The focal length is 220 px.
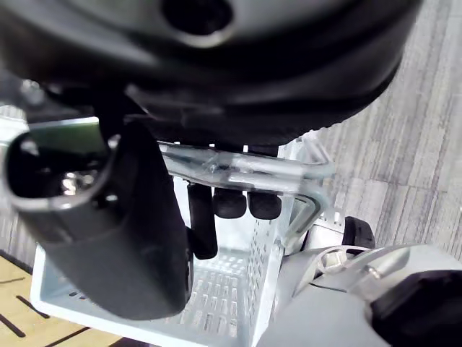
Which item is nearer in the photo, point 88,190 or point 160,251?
point 88,190

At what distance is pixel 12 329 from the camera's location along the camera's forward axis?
1.952ft

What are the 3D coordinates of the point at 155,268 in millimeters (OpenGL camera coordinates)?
(-25, -29, -68)

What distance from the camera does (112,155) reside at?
0.050 metres

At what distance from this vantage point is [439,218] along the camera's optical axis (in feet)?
1.757

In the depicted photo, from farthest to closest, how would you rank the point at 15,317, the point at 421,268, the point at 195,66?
the point at 15,317, the point at 421,268, the point at 195,66

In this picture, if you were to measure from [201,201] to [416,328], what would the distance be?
111 mm

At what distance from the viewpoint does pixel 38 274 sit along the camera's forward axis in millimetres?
246

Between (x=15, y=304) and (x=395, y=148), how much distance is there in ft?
4.101

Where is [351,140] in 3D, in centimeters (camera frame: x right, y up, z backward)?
(33.3, 10.2, -62.0)

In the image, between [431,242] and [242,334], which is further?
[431,242]

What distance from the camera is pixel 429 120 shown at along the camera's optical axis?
554 mm

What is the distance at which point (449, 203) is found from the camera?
0.529 metres

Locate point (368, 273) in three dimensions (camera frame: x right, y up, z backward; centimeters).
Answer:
(7.5, -5.4, -12.0)

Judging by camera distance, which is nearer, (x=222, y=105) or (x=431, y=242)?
(x=222, y=105)

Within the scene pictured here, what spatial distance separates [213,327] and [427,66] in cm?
76.9

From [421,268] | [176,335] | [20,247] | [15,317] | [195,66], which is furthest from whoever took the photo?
[20,247]

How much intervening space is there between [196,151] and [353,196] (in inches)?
24.75

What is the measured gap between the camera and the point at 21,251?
0.905 meters

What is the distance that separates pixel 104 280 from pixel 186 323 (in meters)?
0.257

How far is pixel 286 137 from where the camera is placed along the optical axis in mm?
76

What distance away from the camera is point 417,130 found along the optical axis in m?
0.563

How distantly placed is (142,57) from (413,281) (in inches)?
5.23
